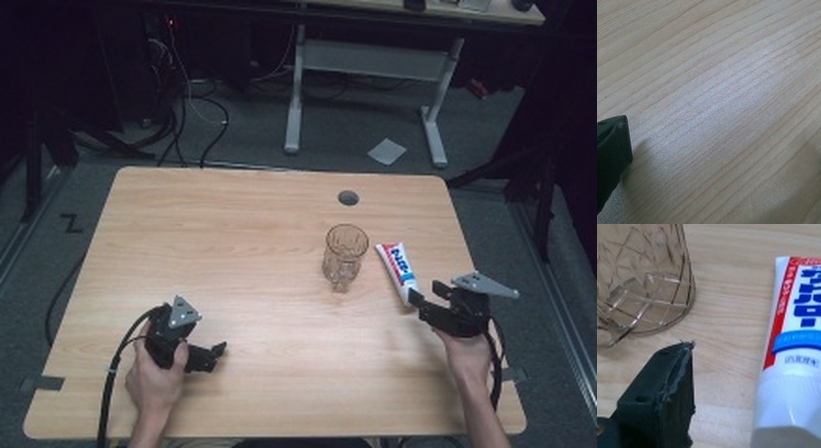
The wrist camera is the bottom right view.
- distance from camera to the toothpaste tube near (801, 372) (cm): 14.4
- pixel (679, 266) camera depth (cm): 22.1
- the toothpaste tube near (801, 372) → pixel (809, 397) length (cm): 1.3
